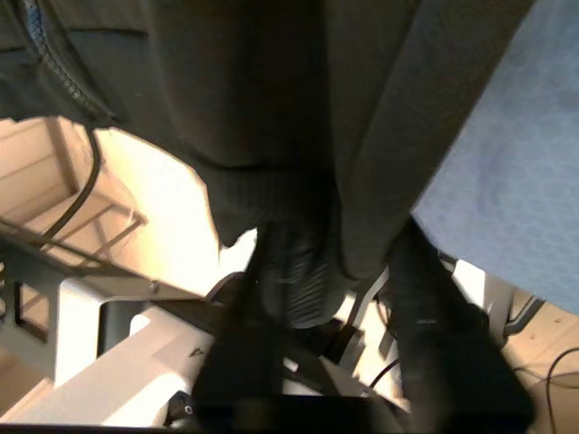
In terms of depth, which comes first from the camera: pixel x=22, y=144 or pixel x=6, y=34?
Pixel x=6, y=34 is in front.
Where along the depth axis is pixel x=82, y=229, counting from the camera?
1503 millimeters.
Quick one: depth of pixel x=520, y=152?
It's roughly 124 millimeters from the lens.
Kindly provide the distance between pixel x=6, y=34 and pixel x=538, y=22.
They're about 232 millimeters apart.
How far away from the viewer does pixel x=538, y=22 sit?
Around 103 millimeters.
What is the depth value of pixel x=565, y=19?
99 millimeters from the camera.
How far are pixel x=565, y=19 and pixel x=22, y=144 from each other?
Somewhere around 1631 millimeters.
